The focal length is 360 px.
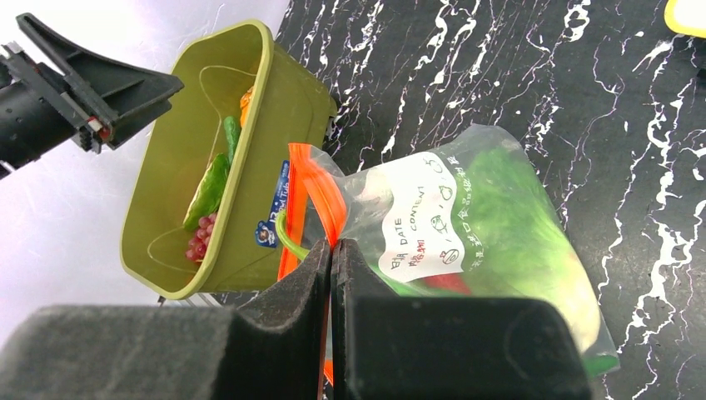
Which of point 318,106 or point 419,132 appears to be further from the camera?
point 318,106

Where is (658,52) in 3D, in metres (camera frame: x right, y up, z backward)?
(0.286, 0.141, -0.335)

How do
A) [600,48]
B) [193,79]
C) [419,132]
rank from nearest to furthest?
[600,48]
[419,132]
[193,79]

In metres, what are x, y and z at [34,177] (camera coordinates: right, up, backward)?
(-0.504, 0.041, -0.564)

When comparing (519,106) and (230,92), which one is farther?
(230,92)

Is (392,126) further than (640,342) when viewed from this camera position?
Yes

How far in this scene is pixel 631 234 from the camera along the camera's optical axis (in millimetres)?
316

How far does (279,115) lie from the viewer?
0.469m

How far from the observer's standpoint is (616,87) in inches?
13.72

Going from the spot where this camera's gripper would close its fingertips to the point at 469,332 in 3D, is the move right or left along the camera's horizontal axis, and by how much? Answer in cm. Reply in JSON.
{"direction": "right", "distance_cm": 1.9}

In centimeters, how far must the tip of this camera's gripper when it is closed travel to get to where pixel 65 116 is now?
28.8

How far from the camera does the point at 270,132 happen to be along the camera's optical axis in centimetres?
46.1

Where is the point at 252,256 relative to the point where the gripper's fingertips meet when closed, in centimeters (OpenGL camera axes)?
(-12.2, -5.1, -31.5)

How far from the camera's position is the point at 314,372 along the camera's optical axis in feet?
0.296

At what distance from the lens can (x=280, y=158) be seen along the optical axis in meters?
0.480

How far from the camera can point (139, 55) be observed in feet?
2.016

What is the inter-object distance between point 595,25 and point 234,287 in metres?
0.515

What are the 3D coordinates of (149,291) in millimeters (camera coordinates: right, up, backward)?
(-426, -183, -748)

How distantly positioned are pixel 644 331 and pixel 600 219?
0.099m

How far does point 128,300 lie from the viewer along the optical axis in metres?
0.721

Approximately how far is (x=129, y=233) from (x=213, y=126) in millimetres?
236

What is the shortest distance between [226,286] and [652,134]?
1.580ft

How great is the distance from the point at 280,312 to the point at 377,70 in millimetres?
528

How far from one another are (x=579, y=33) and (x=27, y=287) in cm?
87.8

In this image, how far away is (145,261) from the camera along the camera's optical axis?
55.7cm

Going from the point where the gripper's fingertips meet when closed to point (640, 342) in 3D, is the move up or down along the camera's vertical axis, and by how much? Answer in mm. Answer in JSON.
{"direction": "down", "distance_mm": 97}

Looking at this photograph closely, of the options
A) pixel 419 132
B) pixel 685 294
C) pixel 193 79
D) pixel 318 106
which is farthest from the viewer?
pixel 193 79
